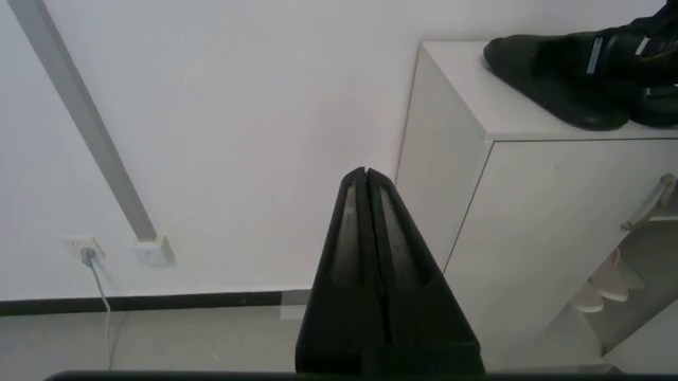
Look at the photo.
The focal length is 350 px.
Question: What's the depth of the cabinet at <531, 212> in this frame? A rough figure will do.
Answer: 45 cm

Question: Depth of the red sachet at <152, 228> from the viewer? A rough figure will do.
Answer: This photo doesn't show any red sachet.

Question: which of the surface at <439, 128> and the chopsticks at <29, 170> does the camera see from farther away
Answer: This photo doesn't show any chopsticks.

